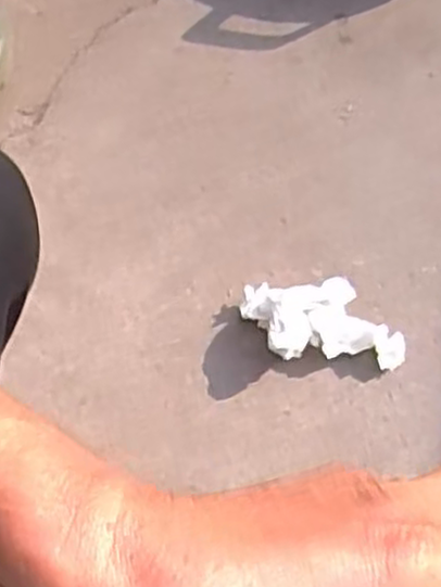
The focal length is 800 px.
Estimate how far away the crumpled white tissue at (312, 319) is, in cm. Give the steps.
Endpoints: (240, 317), (402, 334)
Actual size ≈ 13.5 cm
Size in the image = √((402 - 240)² + (334 - 317)²) = 163 px
Depth = focal length · actual size / size in the image = 800 · 13.5 / 163 = 66.3 cm
